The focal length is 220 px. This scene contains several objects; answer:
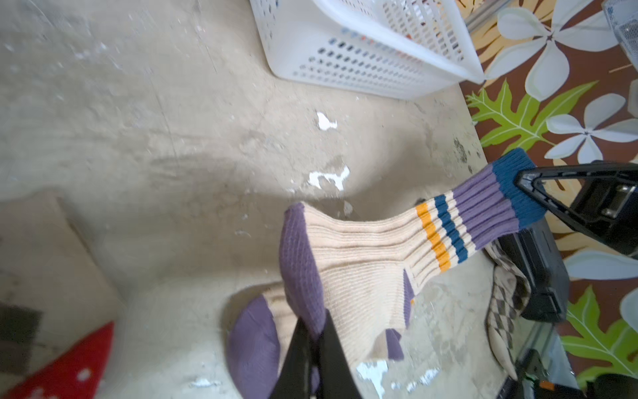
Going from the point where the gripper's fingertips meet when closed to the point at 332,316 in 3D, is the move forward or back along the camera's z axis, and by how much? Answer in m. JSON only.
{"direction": "forward", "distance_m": 0.033}

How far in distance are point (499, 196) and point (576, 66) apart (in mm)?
563

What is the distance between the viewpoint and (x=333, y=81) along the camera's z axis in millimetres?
255

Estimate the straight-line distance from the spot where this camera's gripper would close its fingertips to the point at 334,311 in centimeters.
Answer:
3.8

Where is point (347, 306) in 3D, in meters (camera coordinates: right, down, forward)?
(0.019, 0.063, 0.137)

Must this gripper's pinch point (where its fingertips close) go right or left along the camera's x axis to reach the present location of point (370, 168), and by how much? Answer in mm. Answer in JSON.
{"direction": "right", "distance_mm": 69}

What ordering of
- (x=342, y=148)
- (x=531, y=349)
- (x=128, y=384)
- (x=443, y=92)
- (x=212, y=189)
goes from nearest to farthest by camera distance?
(x=128, y=384) → (x=212, y=189) → (x=342, y=148) → (x=531, y=349) → (x=443, y=92)

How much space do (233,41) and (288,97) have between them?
70 millimetres

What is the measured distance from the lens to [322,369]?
64 millimetres

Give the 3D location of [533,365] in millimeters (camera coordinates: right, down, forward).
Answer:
(381, 279, 392)

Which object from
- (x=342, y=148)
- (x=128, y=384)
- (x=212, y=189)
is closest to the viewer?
(x=128, y=384)

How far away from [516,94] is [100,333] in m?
0.856

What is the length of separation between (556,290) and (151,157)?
2.070 feet

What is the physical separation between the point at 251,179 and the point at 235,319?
3.92 inches

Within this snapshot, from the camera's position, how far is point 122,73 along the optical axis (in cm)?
15.5

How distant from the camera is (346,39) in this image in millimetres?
177

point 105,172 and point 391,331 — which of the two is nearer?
point 105,172

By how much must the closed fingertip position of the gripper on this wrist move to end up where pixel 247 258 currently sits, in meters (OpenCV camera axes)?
(-0.053, -0.006, 0.075)

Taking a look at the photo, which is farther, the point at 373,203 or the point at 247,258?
the point at 373,203

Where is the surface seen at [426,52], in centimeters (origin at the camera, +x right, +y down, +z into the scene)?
(10.2, -12.4, 20.7)

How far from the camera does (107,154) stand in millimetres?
139

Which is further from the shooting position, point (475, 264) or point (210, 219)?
point (475, 264)

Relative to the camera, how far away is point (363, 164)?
0.929ft

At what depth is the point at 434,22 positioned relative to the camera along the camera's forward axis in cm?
36.4

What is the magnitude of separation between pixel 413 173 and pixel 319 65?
217mm

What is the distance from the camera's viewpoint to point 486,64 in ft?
2.092

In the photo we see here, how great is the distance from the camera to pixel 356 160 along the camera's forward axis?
0.277m
